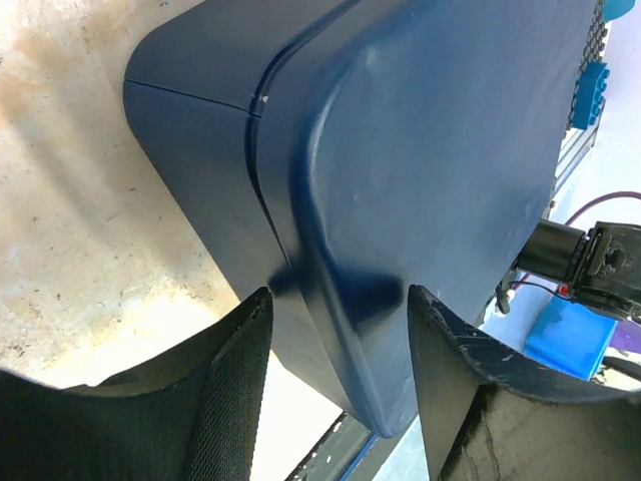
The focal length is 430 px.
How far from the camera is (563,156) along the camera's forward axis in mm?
540

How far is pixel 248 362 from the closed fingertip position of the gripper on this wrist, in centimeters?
4.8

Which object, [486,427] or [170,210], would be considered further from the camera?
[170,210]

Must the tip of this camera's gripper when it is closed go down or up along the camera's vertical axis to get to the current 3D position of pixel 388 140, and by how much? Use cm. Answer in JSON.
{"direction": "up", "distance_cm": 4.4}

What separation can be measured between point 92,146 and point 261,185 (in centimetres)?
5.7

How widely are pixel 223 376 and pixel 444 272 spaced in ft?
0.352

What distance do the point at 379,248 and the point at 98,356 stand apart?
3.88 inches

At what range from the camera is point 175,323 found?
0.164 metres

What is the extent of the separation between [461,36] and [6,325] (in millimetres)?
145

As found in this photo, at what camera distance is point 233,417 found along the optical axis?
0.094 m

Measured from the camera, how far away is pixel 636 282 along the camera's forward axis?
0.373m

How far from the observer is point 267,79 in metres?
0.090

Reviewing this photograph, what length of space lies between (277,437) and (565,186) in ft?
1.832

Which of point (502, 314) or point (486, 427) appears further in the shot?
point (502, 314)

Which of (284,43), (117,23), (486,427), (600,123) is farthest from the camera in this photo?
(600,123)

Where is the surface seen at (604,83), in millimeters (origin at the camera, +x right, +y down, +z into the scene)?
(301, -166, 440)

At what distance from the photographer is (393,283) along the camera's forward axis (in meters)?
0.137

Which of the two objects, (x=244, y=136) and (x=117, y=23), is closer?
(x=244, y=136)

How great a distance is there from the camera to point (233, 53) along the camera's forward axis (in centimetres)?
9.7

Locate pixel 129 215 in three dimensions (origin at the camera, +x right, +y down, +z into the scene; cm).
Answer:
(-5.9, -0.8, 13.5)

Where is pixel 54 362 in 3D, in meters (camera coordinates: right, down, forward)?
(-0.080, 0.037, 0.134)

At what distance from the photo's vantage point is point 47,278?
12.4 cm

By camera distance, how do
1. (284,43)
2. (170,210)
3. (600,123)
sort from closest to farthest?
1. (284,43)
2. (170,210)
3. (600,123)

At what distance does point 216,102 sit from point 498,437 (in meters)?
0.084

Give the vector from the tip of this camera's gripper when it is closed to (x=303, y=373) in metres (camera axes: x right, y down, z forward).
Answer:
(-0.014, 0.039, 0.043)

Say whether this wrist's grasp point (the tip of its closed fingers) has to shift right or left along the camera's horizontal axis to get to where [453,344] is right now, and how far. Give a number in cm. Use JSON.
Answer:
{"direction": "right", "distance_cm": 2.1}

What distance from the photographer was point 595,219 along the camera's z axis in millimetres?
730
